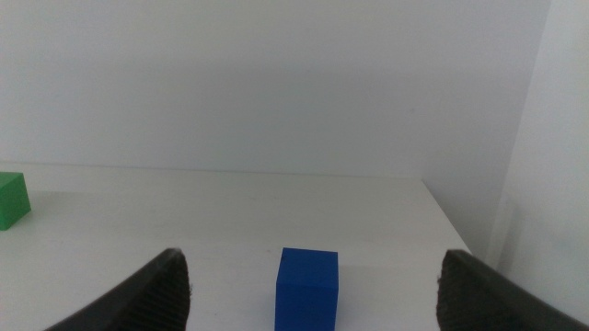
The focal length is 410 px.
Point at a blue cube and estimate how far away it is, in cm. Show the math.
Position in the image: (307, 286)
Endpoints: (276, 289), (337, 292)
Span in pixels = √((337 - 276)² + (292 - 289)²) = 61 px
Physical span ≈ 4.8 cm
Distance = focal length × physical span / span in pixels = 410 × 4.8 / 61 = 32.3 cm
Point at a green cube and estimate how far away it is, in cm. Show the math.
Position in the image: (15, 205)
Endpoints: (15, 173), (15, 222)
Span in pixels = 222 - 173 = 49 px
Physical span ≈ 5.8 cm
Distance = focal length × physical span / span in pixels = 410 × 5.8 / 49 = 48.5 cm
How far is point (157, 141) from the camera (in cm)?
65.0
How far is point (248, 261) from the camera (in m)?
0.44
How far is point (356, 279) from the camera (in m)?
0.42
